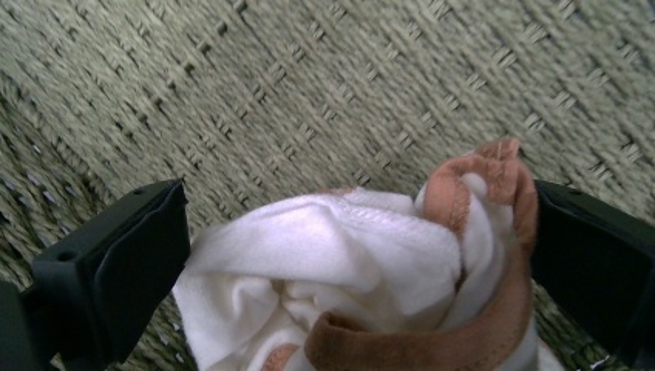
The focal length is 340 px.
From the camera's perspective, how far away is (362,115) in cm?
12.6

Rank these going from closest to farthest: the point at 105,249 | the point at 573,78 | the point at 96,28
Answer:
the point at 105,249 → the point at 573,78 → the point at 96,28

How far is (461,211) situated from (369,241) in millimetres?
21

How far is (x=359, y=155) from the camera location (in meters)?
0.129

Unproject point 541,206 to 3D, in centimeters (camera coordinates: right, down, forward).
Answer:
(5.1, 0.5, 8.0)

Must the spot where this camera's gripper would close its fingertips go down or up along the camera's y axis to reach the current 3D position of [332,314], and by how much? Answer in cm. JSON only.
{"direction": "down", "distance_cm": 2.1}

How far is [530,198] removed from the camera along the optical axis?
0.251 feet

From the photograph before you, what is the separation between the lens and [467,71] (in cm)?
11.7

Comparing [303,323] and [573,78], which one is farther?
[573,78]

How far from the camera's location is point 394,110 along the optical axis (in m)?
0.123

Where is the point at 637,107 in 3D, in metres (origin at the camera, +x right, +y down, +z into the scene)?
(0.103, -0.026, 0.111)

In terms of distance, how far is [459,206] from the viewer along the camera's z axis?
7.4cm

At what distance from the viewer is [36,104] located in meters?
0.145

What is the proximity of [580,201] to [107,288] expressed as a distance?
100 mm

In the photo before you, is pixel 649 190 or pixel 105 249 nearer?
pixel 105 249

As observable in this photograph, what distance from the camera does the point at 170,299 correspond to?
0.143m

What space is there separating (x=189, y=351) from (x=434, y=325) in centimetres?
10.8

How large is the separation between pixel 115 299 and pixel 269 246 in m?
0.031

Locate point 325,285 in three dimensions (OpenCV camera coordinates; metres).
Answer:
(-0.001, 0.022, 0.075)

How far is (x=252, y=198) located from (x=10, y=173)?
0.087m

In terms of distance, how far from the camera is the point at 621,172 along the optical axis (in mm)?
118

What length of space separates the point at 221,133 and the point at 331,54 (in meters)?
0.053

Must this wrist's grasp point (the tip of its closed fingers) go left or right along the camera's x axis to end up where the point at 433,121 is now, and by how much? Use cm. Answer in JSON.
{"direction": "right", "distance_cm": 2.9}

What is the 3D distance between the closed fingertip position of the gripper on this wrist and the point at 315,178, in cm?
2.7

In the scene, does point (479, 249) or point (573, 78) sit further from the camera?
point (573, 78)

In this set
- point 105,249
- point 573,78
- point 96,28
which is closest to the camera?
point 105,249

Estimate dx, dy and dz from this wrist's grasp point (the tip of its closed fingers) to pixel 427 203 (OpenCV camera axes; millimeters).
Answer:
(14, -3, -36)
